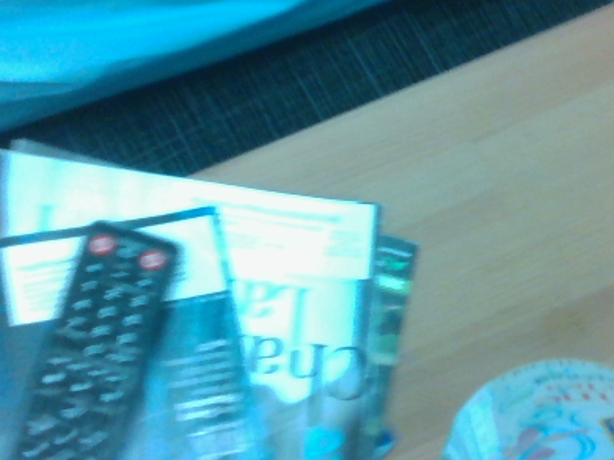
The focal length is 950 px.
- depth of point x=504, y=233: 18.7 in
- depth of point x=280, y=214: 17.0 in
- camera-to-point x=259, y=247 distance: 16.9 in
- point x=319, y=175 distance from viewpoint: 18.6 in
- lens-to-point x=490, y=126 distance: 18.8 in
- point x=319, y=175 / point x=490, y=126 distance: 3.6 in
- camera depth of point x=277, y=203: 17.1 in
